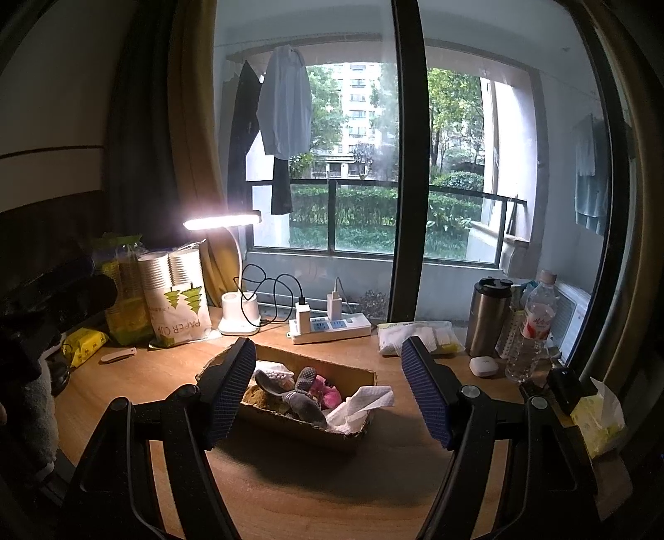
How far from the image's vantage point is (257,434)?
316 millimetres

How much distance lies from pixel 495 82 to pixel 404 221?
658 millimetres

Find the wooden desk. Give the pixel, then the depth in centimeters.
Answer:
(311, 489), 23.3 centimeters

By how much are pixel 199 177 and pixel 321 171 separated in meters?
0.331

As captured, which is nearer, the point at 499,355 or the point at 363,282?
the point at 499,355

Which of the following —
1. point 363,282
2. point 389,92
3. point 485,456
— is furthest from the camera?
point 363,282

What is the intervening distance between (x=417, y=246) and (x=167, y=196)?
652 millimetres

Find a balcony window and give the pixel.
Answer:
(353, 165)

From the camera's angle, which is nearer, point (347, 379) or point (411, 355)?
point (411, 355)

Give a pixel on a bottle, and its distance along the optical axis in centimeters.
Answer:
(533,327), 33.9 centimeters

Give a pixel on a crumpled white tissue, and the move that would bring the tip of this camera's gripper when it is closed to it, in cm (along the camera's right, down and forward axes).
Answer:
(358,405), offset (3.7, 13.2, 16.0)

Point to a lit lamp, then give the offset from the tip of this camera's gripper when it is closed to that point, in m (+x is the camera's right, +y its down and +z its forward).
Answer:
[221, 219], offset (-0.203, -0.133, 0.320)

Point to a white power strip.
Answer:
[332,327]

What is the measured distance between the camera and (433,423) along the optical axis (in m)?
0.076

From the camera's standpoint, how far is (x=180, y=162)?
0.505 metres

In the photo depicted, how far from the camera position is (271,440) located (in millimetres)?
307

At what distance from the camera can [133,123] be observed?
451 mm

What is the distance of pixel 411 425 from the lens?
1.090 feet

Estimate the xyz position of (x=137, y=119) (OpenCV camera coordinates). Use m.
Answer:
(-0.509, -0.407, 0.449)

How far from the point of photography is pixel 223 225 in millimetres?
461

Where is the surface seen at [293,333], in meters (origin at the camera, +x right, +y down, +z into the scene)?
(-0.078, 0.140, 0.562)

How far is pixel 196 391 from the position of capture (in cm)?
7.3

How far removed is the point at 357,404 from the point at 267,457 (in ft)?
0.496
